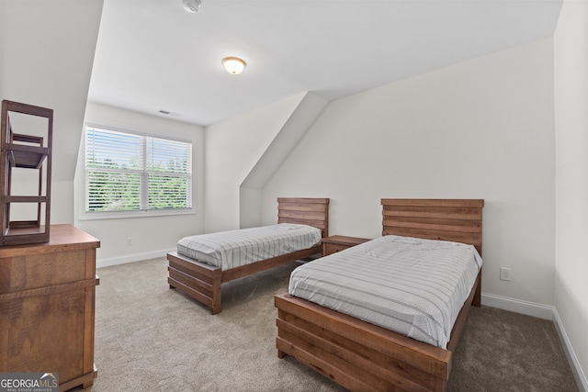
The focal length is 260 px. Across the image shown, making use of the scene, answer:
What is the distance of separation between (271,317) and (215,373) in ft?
2.62

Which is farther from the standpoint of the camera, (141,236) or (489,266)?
(141,236)

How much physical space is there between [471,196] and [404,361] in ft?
7.09

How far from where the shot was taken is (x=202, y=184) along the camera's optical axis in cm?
526

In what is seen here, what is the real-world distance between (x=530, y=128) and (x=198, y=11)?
3.10 metres

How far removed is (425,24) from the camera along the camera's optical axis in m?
2.14

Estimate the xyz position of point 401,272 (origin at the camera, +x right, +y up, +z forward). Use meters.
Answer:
(0.74, -0.52, 1.75)

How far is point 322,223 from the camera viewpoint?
396 cm

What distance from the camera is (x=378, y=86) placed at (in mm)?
3406

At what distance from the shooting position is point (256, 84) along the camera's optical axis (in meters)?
3.27

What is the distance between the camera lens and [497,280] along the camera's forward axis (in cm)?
257

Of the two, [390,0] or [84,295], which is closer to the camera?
[84,295]

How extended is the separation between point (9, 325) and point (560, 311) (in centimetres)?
363

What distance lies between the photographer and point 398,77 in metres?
3.14

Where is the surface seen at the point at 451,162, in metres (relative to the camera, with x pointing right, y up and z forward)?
(1.75, 0.37, 2.85)

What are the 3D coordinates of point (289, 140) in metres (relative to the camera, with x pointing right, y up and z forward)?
(-0.07, 0.91, 4.22)

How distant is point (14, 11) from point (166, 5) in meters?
0.91

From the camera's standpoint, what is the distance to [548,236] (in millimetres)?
2342

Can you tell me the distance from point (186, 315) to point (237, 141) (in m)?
2.98

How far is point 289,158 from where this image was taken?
4.47 m

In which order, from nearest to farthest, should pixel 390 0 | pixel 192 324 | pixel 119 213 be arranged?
pixel 390 0
pixel 192 324
pixel 119 213

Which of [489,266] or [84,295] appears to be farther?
[489,266]

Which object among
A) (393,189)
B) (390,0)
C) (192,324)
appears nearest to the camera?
(390,0)
